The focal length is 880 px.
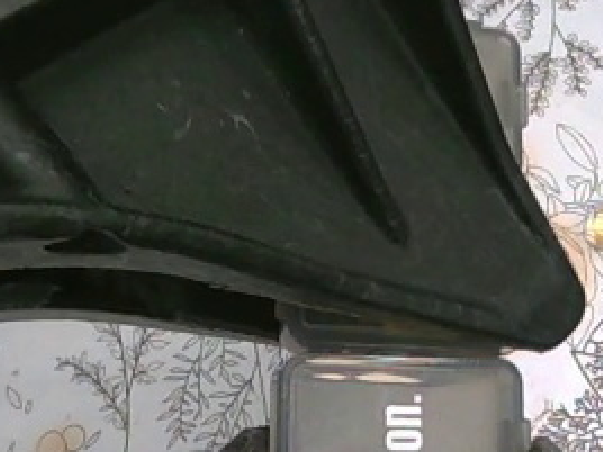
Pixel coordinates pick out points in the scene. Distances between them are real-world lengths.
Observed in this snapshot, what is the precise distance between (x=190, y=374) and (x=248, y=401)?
0.86 inches

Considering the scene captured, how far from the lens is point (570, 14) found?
0.317m

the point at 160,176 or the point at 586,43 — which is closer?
the point at 160,176

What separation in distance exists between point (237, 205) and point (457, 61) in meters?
0.039

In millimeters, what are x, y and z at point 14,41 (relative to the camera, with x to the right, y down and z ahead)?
(-30, -19, 99)

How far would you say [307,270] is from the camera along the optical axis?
116mm

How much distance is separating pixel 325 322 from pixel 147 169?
0.040m

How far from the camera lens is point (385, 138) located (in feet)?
0.414

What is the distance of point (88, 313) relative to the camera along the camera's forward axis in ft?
0.479

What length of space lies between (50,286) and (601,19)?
24.1 cm

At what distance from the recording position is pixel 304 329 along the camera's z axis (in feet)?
0.451

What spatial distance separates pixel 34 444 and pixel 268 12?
0.216 metres

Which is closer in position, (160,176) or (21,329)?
(160,176)

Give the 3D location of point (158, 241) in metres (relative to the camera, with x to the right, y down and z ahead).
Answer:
(-0.016, 0.002, 0.104)

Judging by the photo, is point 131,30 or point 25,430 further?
point 25,430

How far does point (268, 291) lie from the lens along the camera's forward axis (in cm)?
11.8

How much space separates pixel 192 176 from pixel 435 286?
38mm

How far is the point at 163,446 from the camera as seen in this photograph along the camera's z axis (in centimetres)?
28.2

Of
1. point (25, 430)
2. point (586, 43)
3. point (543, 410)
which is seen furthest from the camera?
point (586, 43)

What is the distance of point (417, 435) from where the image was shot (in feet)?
0.428

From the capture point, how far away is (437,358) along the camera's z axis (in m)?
0.135

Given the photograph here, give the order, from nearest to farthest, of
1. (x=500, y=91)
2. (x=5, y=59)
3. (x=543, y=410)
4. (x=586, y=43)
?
(x=5, y=59), (x=500, y=91), (x=543, y=410), (x=586, y=43)

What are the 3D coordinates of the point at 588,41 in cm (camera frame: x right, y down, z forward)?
(10.2, -6.5, 31.2)
